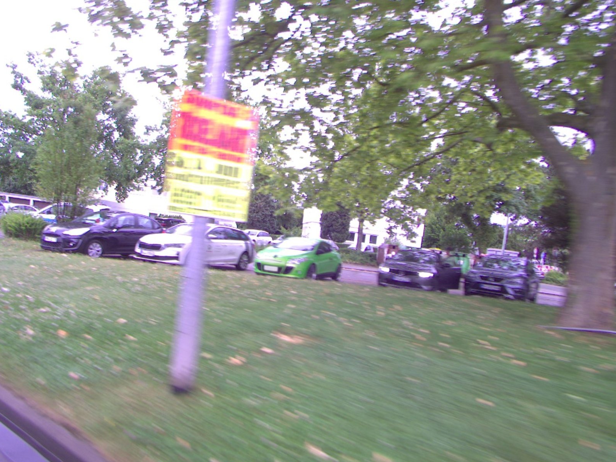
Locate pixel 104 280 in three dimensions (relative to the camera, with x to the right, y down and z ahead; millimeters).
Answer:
(-3467, 807, 6341)

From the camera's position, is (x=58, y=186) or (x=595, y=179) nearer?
(x=595, y=179)

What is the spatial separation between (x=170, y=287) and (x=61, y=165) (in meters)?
9.69

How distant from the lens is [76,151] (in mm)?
13879

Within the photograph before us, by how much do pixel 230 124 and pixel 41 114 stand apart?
24.8 m

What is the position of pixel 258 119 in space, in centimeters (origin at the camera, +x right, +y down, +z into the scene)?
(-38, -81, 287)

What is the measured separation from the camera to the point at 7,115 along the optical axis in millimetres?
22898

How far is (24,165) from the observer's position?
77.8ft

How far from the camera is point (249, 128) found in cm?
297

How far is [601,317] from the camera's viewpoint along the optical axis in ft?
19.5

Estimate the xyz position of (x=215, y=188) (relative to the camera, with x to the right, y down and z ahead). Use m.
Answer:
(-0.71, -0.31, 2.87)

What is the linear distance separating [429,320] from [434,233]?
59415 millimetres

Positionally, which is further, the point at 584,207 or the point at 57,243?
the point at 57,243

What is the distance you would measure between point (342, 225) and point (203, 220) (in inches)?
1621

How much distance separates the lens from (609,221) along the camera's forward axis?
6.02 m

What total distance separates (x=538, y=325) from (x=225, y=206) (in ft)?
19.3

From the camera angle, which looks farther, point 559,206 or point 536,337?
point 559,206

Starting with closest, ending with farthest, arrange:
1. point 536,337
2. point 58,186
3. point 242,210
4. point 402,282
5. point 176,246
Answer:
1. point 242,210
2. point 536,337
3. point 176,246
4. point 402,282
5. point 58,186

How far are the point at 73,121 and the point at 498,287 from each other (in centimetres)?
1490

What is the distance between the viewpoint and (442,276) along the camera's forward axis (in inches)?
487

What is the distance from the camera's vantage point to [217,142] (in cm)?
282

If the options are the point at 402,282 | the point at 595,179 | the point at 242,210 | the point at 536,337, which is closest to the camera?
the point at 242,210

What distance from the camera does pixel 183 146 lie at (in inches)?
106
